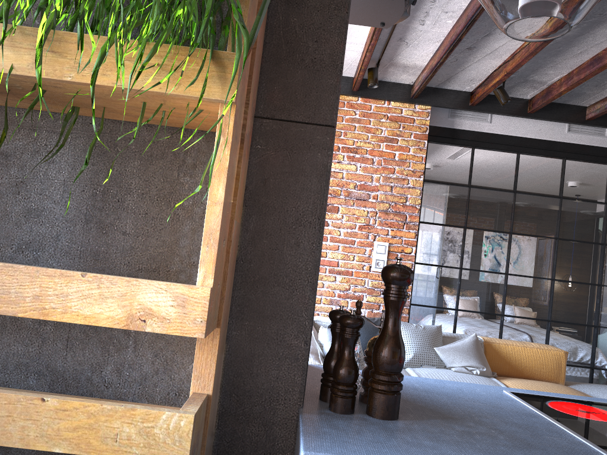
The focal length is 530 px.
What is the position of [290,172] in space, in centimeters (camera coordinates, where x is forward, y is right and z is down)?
(94, -2, -10)

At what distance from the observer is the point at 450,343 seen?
403 centimetres

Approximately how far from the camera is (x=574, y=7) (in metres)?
1.09

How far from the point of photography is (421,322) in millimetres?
4727

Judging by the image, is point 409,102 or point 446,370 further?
point 409,102

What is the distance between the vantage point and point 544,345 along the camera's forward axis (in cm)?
430

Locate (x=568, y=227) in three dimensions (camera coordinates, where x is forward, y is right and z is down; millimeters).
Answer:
(4802, 2423, -28)

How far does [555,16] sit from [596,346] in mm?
4457

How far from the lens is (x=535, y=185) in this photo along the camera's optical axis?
190 inches

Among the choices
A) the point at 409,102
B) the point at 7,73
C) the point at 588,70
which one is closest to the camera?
the point at 7,73

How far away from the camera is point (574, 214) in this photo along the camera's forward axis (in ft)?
15.8

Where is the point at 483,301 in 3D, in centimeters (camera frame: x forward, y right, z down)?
(475, 163, 64)

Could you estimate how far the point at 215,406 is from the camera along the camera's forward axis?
876 millimetres

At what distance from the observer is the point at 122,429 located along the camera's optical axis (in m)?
0.70

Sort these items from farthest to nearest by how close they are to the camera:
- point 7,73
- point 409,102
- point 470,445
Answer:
1. point 409,102
2. point 470,445
3. point 7,73

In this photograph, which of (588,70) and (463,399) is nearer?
(463,399)

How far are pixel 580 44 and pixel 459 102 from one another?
3.97 ft

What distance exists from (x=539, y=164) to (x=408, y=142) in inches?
50.3

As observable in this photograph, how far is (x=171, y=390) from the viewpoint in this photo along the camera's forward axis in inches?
36.0

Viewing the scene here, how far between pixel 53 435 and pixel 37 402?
5 cm

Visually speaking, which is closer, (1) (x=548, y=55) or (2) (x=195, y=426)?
(2) (x=195, y=426)

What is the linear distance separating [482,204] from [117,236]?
171 inches

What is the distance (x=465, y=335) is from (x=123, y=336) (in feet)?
12.5
